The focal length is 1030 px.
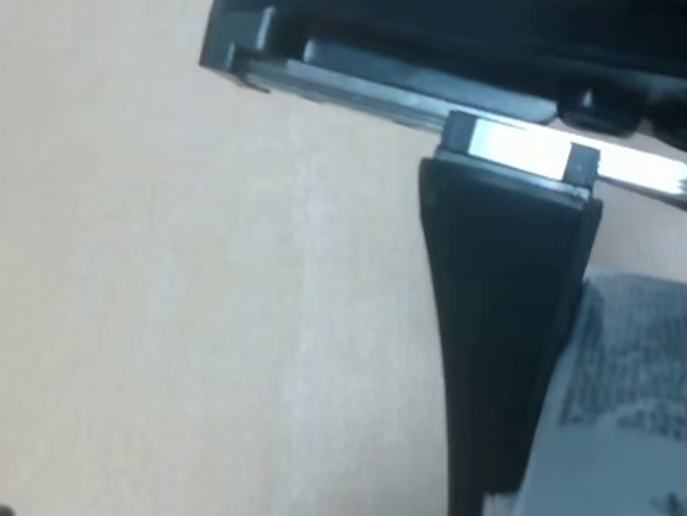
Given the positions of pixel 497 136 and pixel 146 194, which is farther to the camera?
pixel 146 194

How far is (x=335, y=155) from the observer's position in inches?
20.31

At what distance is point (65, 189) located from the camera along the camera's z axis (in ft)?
1.643

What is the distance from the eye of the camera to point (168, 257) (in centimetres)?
47.4

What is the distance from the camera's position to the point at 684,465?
106 mm

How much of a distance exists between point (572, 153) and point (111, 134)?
0.422 metres

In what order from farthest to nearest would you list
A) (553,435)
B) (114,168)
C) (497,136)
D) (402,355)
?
(114,168)
(402,355)
(497,136)
(553,435)

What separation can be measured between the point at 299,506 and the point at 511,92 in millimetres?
289

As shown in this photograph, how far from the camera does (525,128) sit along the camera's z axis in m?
0.131

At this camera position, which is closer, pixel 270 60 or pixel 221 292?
pixel 270 60

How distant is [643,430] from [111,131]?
447mm

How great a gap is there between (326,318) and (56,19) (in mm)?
248

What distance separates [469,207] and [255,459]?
0.292m

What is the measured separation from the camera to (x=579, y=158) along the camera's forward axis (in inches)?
5.10

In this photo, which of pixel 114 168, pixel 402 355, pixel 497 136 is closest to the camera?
pixel 497 136

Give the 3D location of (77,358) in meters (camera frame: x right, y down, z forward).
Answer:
(-0.112, 0.043, 0.441)

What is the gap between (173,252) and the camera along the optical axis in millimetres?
476

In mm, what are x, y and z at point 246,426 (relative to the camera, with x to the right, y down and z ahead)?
(-39, 68, 418)

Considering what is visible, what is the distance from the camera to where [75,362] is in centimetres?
44.0

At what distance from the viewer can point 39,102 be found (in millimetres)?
538

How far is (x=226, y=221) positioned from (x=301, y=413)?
0.111 m

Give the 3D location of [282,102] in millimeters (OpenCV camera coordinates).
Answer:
(-31, -80, 539)

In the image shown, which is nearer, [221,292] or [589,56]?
[589,56]
